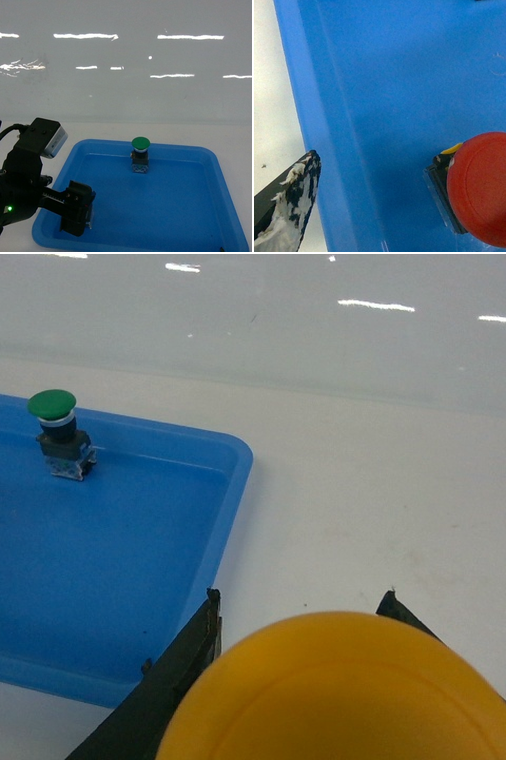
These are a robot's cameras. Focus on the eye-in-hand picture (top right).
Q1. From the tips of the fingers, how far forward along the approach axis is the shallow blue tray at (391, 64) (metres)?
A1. About 0.098 meters

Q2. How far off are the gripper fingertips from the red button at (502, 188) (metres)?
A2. About 0.025 meters

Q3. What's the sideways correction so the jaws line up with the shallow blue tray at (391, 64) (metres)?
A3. 0.022 meters to the left

